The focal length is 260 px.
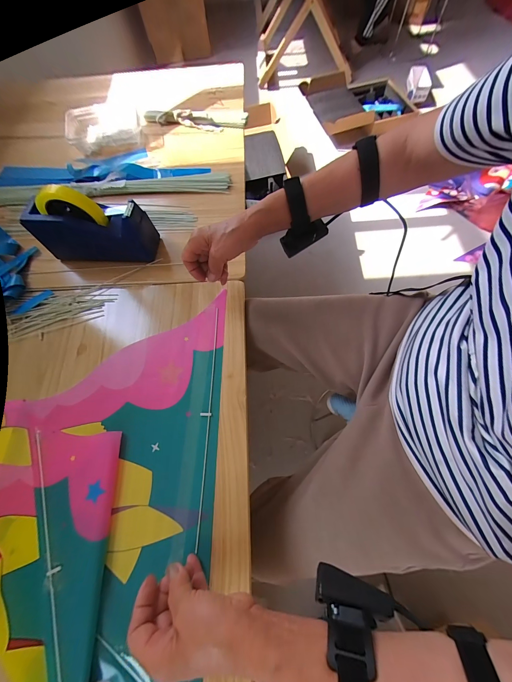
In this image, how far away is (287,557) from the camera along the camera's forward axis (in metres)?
0.401

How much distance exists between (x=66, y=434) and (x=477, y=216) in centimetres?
156.8

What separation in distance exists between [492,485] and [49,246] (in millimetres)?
729

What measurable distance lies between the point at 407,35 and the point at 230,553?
2.617 m

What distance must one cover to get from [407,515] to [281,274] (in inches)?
34.01

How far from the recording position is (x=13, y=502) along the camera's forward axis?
0.360 meters

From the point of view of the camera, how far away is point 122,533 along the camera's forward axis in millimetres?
345

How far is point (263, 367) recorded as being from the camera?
53.6 centimetres

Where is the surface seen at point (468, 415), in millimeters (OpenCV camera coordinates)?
(211, 74, 255)

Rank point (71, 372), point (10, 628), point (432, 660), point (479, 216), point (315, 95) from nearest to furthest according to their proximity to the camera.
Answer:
point (432, 660), point (10, 628), point (71, 372), point (479, 216), point (315, 95)

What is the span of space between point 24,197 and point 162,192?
0.312 meters

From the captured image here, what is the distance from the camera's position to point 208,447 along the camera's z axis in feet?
1.264

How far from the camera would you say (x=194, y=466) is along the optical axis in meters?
0.376

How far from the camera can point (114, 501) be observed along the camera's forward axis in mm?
358

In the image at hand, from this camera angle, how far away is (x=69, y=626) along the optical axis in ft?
1.002

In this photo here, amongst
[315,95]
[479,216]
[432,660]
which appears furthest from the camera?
[315,95]

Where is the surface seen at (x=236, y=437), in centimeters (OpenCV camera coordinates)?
(-2.9, 14.6, 39.0)

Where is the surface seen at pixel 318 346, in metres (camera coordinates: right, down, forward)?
(0.106, 0.009, 0.433)

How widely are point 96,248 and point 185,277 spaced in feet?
0.554

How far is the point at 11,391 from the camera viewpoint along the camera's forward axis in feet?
1.374

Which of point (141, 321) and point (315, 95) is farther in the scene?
point (315, 95)

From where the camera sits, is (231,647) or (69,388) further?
(69,388)

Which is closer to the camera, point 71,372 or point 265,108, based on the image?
point 71,372
